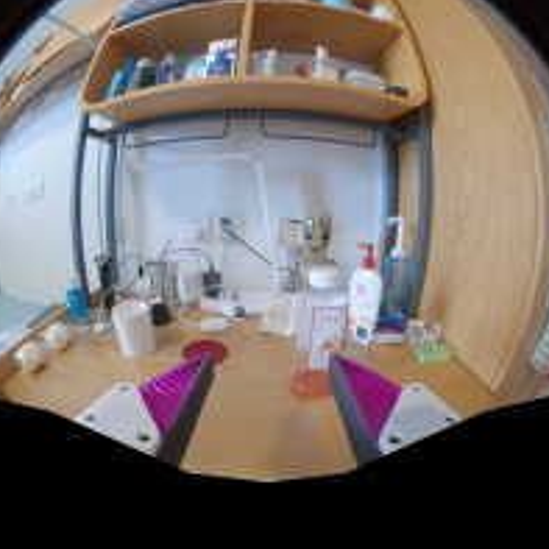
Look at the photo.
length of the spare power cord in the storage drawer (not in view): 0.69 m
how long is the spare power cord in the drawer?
The spare power cord is 0.69 m long.
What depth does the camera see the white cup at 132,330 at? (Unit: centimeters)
about 36 cm
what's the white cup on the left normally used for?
holding drinks
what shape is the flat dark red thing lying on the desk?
It's round, like a disc.
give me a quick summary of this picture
A gripper with two purple-ribbed fingers reaches over a cluttered wooden desk with a shelf above it and various bottles, cables and small items on top.
